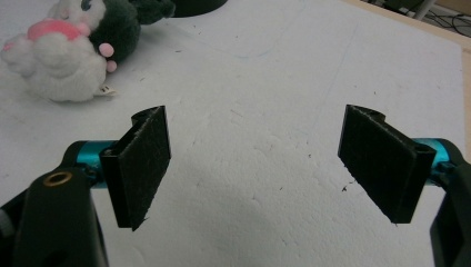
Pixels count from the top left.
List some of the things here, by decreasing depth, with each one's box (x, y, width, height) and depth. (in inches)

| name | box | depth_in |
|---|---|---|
| black cable | [425, 11, 46, 26] | 69.8 |
| white and green plush toy | [0, 0, 176, 101] | 6.0 |

